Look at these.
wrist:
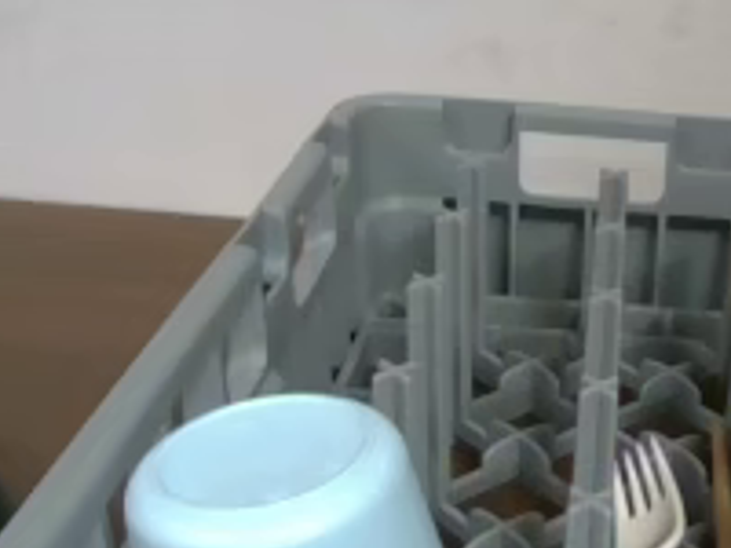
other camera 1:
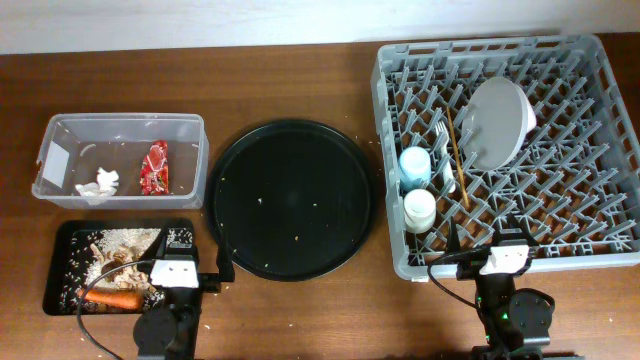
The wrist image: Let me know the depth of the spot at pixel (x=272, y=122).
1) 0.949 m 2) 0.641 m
2

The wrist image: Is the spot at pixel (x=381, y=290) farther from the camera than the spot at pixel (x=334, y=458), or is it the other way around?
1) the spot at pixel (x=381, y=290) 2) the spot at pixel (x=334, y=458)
1

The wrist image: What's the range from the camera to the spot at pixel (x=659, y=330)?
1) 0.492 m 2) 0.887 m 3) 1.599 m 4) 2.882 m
1

